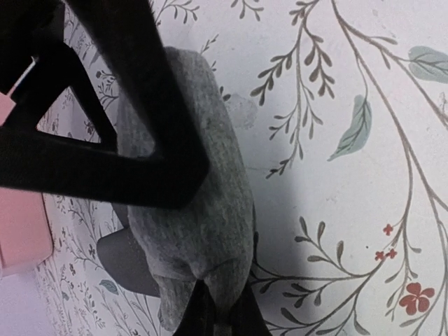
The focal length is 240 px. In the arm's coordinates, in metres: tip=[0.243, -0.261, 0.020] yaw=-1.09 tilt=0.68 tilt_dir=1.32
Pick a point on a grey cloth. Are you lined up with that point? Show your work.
Grey cloth: pixel (203, 241)
Spot straight below the gripper: (241, 270)
Error right in the picture: about 0.007 m (as if seen from straight overhead; perspective puts the point's pixel left of the landing spot)
Error up in the picture: about 0.028 m
Picture right, in the arm's axes = (cos(yaw), sin(yaw)) = (cos(-1.09), sin(-1.09)) = (0.462, -0.887)
Picture up, in the arm's axes = (-sin(yaw), cos(yaw)) = (0.887, 0.462)
Move = error right * picture right + error up * picture up = 0.007 * (0.462, -0.887) + 0.028 * (0.887, 0.462) = (0.028, 0.007) m
Goal = tip + move = (0.243, -0.261) + (0.028, 0.007) = (0.271, -0.254) m
Length of the move = sqrt(0.028^2 + 0.007^2) = 0.029 m
Lined up (within 0.02 m)? 0.029 >= 0.02, so no
